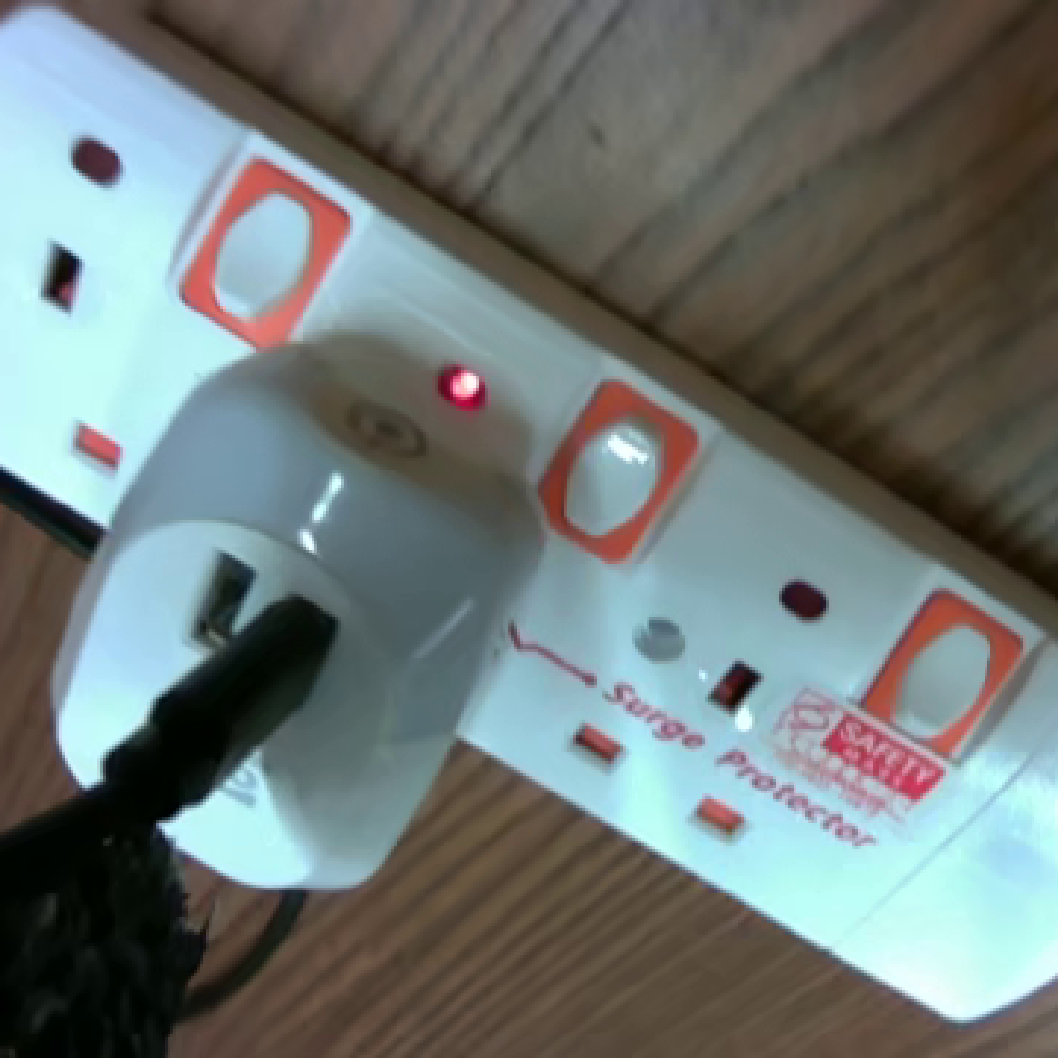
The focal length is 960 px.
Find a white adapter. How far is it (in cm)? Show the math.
Position in the image: (304, 498)
Endpoints: (114, 515), (472, 693)
Apparent span = √((472 - 114)² + (693 - 515)²) = 400 px
True span ≈ 4.6 cm
Depth = focal length × true span / apparent span = 960 × 4.6 / 400 = 11.0 cm
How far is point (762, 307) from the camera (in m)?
0.140
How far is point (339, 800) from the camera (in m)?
0.114
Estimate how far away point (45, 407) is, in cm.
13.8
